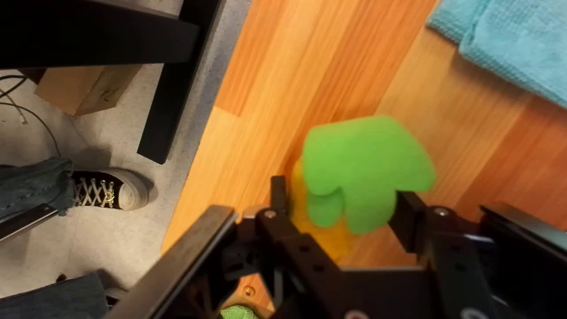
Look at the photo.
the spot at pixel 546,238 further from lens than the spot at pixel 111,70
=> no
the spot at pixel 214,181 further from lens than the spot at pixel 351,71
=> yes
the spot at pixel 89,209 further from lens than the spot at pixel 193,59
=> yes
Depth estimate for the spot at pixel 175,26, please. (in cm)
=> about 58.8 cm
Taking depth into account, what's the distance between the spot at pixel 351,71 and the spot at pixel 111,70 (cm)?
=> about 65.1 cm
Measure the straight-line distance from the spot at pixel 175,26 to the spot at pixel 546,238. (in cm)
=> about 62.1 cm
